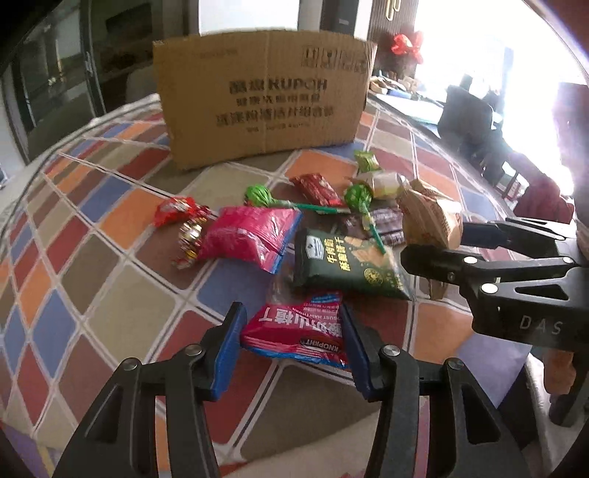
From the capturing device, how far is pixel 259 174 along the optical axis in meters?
0.23

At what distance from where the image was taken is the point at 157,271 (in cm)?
15.6

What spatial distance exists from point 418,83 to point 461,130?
1887 mm

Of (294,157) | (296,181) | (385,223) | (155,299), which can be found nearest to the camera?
(155,299)

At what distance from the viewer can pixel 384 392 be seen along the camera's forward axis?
2.39 inches

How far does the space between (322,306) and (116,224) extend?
21.5cm

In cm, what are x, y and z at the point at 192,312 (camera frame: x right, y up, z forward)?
(-6.8, -4.3, 14.1)

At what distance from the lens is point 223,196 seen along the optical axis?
8.15 inches

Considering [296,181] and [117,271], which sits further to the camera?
[296,181]

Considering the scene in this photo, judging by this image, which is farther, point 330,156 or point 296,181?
point 330,156

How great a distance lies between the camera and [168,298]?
0.14 meters

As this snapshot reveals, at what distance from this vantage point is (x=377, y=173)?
0.637 ft

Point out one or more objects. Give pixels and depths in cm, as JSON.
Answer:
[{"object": "dark green packet", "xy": [350, 264], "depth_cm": 14.0}, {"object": "patchwork-patterned table", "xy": [110, 279], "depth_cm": 14.7}, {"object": "pink pouch", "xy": [250, 235], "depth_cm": 14.0}]

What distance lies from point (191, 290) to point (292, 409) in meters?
0.10

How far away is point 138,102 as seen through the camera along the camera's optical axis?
0.46 metres

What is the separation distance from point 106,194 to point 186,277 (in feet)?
0.61

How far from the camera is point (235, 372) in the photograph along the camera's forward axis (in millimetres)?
119

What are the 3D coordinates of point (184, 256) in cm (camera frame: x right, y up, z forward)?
(-7.8, -0.4, 15.3)
